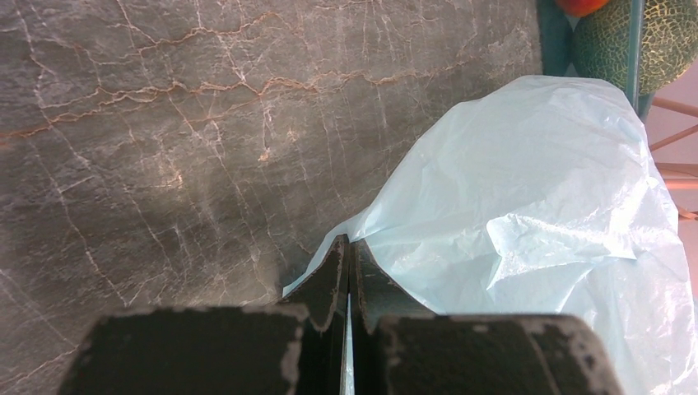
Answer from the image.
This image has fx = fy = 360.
Q1. Tell me the distance from the camera to the spot at pixel (198,87).
[1] 1.1 inches [2] 5.1 inches [3] 0.5 inches [4] 2.4 inches
A1. [2]

Q2. Tell me the distance from the camera to the spot at pixel (141,257).
[1] 4.8 inches [2] 2.5 inches [3] 9.5 inches [4] 1.2 inches
A2. [1]

Q3. Tell me the distance from the camera to the spot at pixel (124,124).
[1] 16.9 inches [2] 8.7 inches [3] 4.5 inches [4] 2.3 inches
A3. [3]

Q4. Tell me the distance from the camera to the spot at pixel (520,29).
[1] 12.8 inches [2] 21.3 inches
A4. [1]

